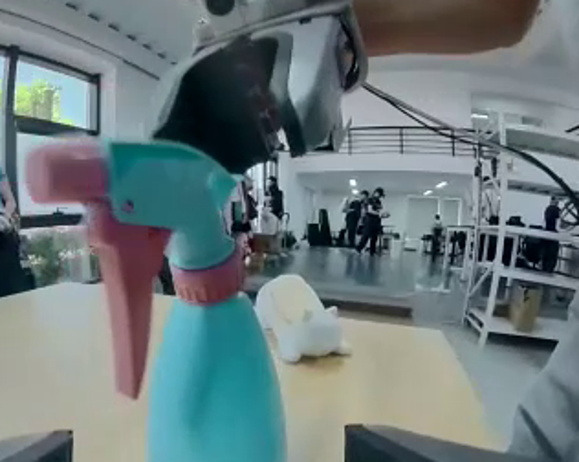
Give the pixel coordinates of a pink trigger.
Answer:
[125,307]

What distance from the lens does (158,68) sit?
2.880 m

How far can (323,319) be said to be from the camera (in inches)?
13.62

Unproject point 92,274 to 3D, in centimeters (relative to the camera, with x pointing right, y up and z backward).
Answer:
(-205.2, -37.8, -240.8)

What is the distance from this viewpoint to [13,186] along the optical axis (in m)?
1.562

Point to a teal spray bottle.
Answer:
(211,418)

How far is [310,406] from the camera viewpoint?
25.1cm

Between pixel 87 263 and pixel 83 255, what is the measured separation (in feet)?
0.325

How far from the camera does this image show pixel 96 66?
2236 millimetres

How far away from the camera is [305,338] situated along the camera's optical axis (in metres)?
0.334

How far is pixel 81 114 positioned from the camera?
2.272m

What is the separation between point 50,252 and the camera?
1917 millimetres

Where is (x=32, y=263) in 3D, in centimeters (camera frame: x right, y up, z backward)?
(-217.4, -16.2, -172.0)

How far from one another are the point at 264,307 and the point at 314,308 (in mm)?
85
